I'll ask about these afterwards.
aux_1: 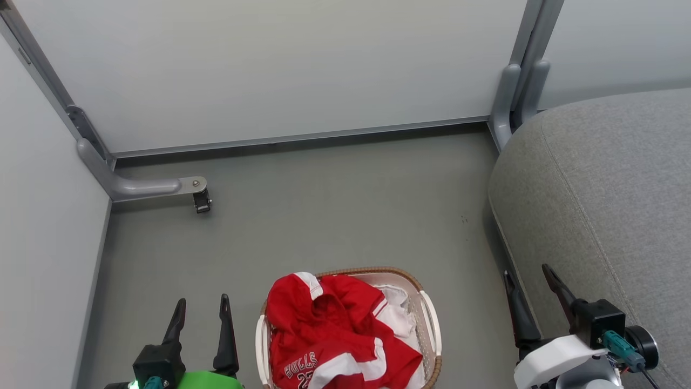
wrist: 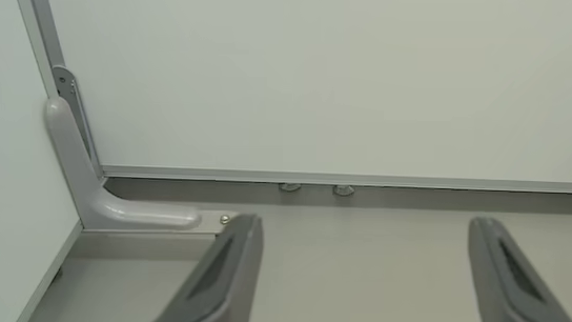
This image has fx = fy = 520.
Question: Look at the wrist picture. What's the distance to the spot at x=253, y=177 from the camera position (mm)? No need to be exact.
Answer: 884

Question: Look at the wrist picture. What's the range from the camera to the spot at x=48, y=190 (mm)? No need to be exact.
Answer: 696

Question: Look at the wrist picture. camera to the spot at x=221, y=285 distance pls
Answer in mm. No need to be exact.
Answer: 93

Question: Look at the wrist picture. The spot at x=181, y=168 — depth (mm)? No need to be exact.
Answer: 889

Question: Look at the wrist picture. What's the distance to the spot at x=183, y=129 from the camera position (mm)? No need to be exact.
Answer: 852

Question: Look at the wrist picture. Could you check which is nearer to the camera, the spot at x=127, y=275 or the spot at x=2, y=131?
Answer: spot at x=2, y=131

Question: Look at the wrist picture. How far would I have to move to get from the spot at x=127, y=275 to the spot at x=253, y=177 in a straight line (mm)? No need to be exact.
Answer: 254

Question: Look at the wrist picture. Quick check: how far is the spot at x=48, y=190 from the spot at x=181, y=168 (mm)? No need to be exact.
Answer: 235

